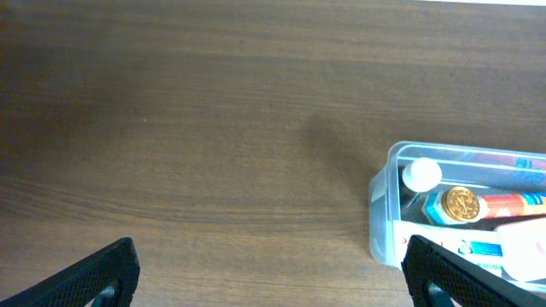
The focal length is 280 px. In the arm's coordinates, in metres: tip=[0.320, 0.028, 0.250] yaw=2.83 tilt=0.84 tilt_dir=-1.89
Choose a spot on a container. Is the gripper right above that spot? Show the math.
Container: pixel (491, 170)
Spot straight below the gripper: (269, 261)
Error right in the picture ≈ 0.263 m
Error up in the picture ≈ 0.101 m
Picture right, in the arm's axes = (cos(yaw), sin(yaw)) = (cos(2.83), sin(2.83)) = (-0.952, 0.307)
Picture up, in the arm's axes = (-sin(yaw), cos(yaw)) = (-0.307, -0.952)
Move = error right · picture right + error up · picture up = 0.263 · (-0.952, 0.307) + 0.101 · (-0.307, -0.952) = (-0.281, -0.015) m
Goal = tip + move = (0.320, 0.028) + (-0.281, -0.015) = (0.039, 0.013) m
Distance to move = √((-0.281)² + (-0.015)²) = 0.281 m
Lined up (within 0.02 m)? 0.281 ≥ 0.02, so no
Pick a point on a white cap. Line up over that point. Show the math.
White cap: pixel (421, 174)
Spot straight below the gripper: (269, 261)
Error right in the picture ≈ 0.145 m
Error up in the picture ≈ 0.077 m
Picture right, in the arm's axes = (cos(yaw), sin(yaw)) = (cos(2.83), sin(2.83)) = (-0.952, 0.307)
Picture up, in the arm's axes = (-sin(yaw), cos(yaw)) = (-0.307, -0.952)
Move = error right · picture right + error up · picture up = 0.145 · (-0.952, 0.307) + 0.077 · (-0.307, -0.952) = (-0.162, -0.029) m
Goal = tip + move = (0.320, 0.028) + (-0.162, -0.029) = (0.158, -0.001) m
Distance to move = √((-0.162)² + (-0.029)²) = 0.165 m
Lined up before moving (within 0.02 m)? 0.165 ≥ 0.02, so no
